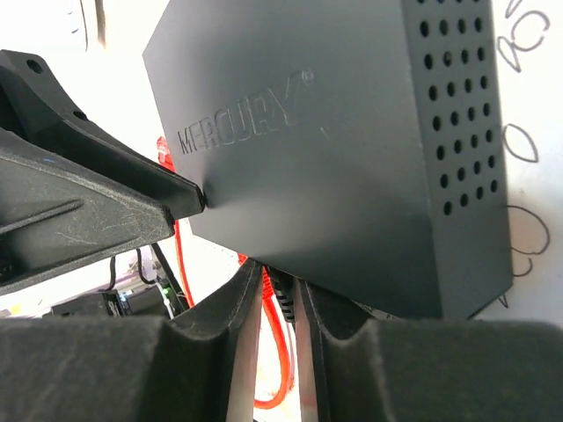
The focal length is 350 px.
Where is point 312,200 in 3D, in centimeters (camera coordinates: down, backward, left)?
(-0.3, -8.5, -0.8)

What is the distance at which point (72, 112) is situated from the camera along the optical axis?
0.167 m

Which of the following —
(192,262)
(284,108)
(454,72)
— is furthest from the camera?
(192,262)

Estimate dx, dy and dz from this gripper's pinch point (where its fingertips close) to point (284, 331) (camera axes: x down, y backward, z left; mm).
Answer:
(46, -44, -3)

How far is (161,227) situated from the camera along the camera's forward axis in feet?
0.428

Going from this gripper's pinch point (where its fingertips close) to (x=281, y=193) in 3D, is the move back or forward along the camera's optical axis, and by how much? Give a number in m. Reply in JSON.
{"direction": "back", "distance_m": 0.052}

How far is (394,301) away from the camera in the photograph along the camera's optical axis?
72 millimetres

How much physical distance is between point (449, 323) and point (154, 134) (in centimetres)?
31.9

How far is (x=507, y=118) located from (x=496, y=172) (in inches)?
0.42

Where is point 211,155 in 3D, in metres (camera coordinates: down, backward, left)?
(-0.023, -0.135, 0.028)

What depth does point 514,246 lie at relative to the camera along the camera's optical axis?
73 mm

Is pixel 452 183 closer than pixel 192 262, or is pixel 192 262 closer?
pixel 452 183

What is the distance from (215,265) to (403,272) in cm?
21.8

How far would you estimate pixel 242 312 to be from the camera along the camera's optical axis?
3.24 inches

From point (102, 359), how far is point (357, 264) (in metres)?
0.058

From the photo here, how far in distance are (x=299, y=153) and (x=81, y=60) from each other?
55.7cm

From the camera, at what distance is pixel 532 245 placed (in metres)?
0.069

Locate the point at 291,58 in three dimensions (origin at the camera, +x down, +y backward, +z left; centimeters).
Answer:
(-3.4, -7.5, -0.2)

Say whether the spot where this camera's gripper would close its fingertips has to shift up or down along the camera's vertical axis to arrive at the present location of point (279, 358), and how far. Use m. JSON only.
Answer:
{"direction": "down", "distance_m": 0.064}

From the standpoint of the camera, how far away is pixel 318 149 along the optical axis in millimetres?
77

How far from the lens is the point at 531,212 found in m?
0.068

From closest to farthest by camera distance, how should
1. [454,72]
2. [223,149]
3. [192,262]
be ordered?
[454,72] < [223,149] < [192,262]

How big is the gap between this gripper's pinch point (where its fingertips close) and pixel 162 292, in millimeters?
368

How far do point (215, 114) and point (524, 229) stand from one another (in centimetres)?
9.5

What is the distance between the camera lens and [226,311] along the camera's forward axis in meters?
0.082

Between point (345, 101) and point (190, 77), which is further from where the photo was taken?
point (190, 77)

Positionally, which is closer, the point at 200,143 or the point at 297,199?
the point at 297,199
